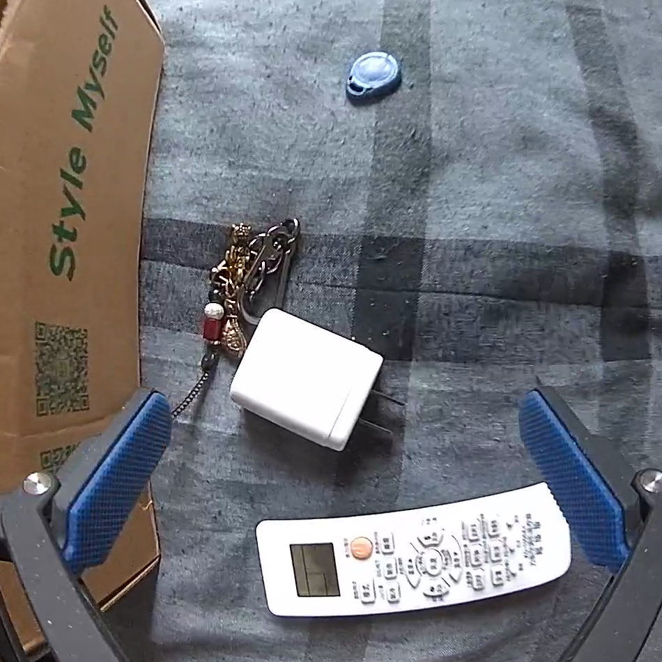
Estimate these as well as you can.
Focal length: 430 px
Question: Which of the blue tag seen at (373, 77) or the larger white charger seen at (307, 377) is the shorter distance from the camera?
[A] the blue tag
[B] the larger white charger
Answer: B

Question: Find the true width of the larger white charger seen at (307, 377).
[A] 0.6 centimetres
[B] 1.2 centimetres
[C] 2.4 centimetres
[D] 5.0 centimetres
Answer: D

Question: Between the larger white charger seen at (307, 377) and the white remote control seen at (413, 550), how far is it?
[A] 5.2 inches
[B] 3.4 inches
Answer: B

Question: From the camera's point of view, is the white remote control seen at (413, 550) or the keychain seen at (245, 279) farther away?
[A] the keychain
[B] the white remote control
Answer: A

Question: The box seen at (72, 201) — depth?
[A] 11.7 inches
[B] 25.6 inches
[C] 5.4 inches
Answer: C

